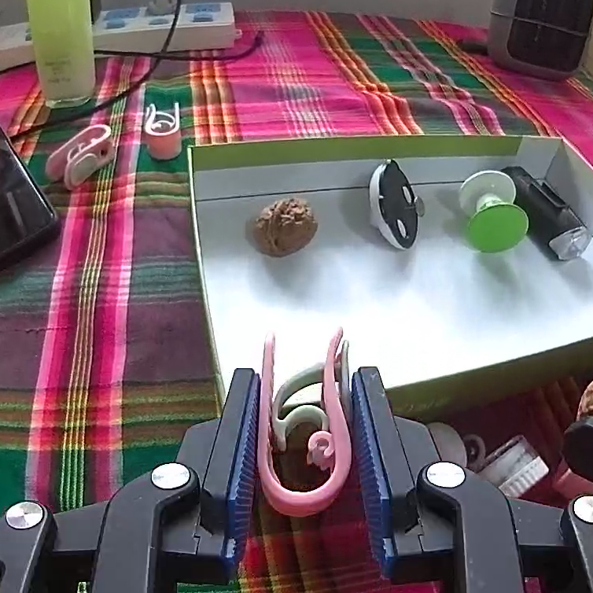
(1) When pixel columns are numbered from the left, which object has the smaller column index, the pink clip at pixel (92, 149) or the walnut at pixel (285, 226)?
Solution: the pink clip
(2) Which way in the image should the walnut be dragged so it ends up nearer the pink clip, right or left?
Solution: left
